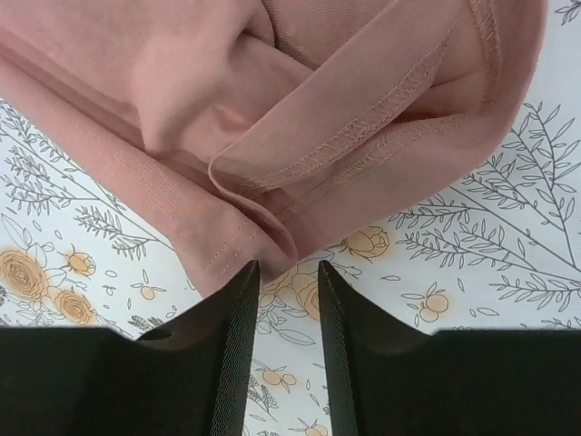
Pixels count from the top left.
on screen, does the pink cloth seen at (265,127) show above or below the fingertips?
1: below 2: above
2
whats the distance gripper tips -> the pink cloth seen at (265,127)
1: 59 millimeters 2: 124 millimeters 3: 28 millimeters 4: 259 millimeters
1
